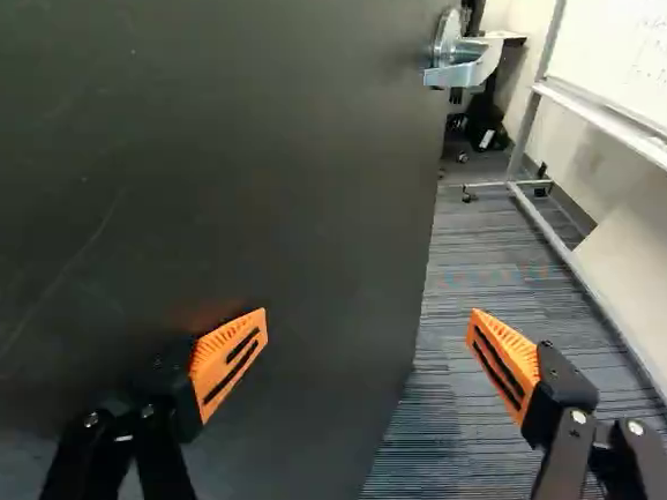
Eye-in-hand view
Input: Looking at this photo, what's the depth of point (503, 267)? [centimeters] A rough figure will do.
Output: 131 cm.
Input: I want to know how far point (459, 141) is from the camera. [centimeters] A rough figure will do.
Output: 246 cm.
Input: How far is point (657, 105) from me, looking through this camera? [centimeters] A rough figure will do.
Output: 72 cm.
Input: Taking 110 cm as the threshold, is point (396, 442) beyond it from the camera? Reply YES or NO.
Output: NO.
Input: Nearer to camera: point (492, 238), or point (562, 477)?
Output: Point (562, 477).
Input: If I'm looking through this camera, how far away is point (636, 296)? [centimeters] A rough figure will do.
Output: 92 cm.
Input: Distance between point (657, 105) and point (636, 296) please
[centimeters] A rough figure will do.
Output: 66 cm.
